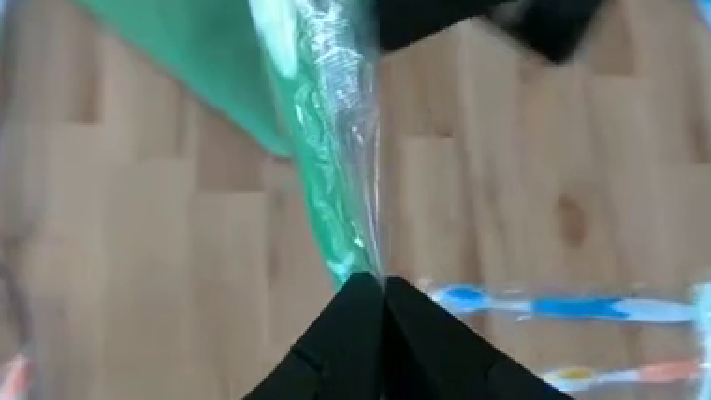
1. Estimate how far from the lens the point at 116,189 is. A rough figure will do. Tell me briefly.
Approximately 34 centimeters.
2. How big is the depth gap between the point at 577,178 and the point at 122,337? A rough figure will do. Tell me briefly.
About 8 centimeters.
3. Could you check if the spot seen at 317,148 is closer to the camera than 20 centimeters?
yes
4. How far off is the point at 262,296 from whoever took this picture? A rough figure will do. Tell me briefly.
Roughly 34 centimeters.
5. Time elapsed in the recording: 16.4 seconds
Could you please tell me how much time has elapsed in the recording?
The elapsed time is 16.4 seconds.
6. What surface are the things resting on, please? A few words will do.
A light wooden surface
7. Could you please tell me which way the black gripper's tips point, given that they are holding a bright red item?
Upward, but the item is green.
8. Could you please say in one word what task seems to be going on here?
Grasping
